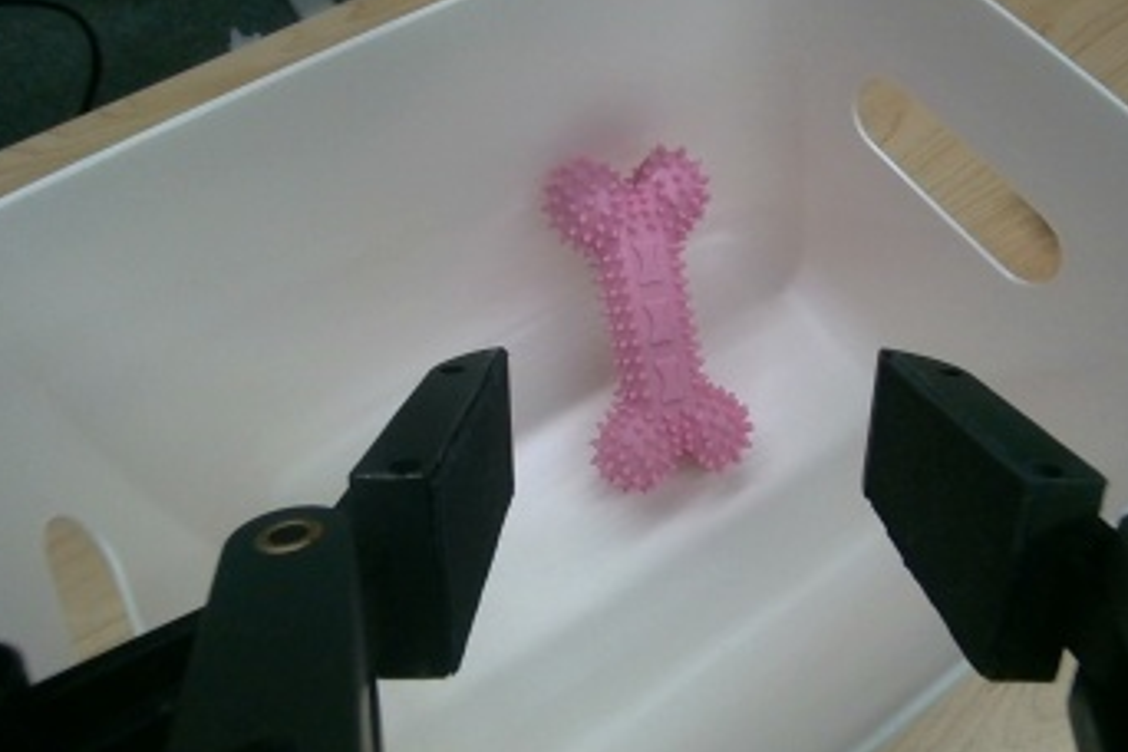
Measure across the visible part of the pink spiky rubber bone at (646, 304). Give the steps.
Actual size ≈ 10.6 cm
Edges: (623, 174), (676, 473)
Size in pixels = sqrt((676 - 623)^2 + (473 - 174)^2) = 304 px
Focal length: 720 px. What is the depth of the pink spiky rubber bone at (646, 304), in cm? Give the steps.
Distance from the camera = focal length * actual size / size in pixels = 720 * 10.6 / 304 = 25.1 cm
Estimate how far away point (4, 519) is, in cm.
15.1
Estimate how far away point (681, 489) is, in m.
0.269
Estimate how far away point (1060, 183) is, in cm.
18.3
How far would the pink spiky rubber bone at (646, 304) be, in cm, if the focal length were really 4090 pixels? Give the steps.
Distance from the camera = focal length * actual size / size in pixels = 4090 * 10.6 / 304 = 142.6 cm
